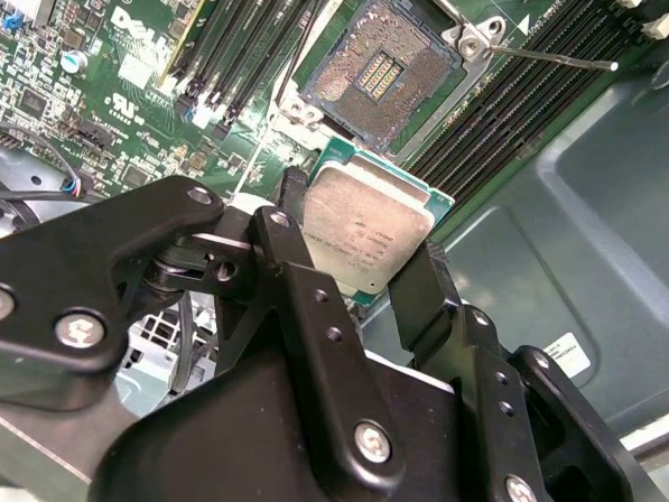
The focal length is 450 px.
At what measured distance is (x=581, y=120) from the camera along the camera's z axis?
22.0 cm

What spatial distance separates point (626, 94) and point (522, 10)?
0.07 meters

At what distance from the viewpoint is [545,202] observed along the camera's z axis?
0.21 metres

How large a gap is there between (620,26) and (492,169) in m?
0.08

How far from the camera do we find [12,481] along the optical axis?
59mm

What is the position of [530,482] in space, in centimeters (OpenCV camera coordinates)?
(3.3, 3.9, 7.4)

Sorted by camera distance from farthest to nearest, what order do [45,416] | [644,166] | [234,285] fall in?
[644,166] > [234,285] > [45,416]

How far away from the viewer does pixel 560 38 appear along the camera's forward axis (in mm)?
198

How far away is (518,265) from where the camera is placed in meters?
0.20

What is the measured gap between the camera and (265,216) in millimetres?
116

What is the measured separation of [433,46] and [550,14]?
2.05 inches

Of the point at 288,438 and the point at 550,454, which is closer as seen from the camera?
the point at 288,438

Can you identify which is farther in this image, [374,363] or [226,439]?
[374,363]

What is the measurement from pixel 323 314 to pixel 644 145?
0.571 feet

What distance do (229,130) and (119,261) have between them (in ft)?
0.51

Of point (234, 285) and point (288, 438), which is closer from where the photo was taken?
point (288, 438)

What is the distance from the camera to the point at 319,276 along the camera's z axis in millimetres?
98

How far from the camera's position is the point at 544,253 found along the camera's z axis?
0.20 metres

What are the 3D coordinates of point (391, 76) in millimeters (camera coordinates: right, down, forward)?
(27, -82, 207)

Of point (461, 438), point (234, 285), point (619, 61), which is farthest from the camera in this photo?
point (619, 61)

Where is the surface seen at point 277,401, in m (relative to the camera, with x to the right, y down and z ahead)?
(-0.009, 0.025, 0.072)

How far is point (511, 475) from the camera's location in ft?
0.24

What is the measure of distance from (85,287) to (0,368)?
0.02m
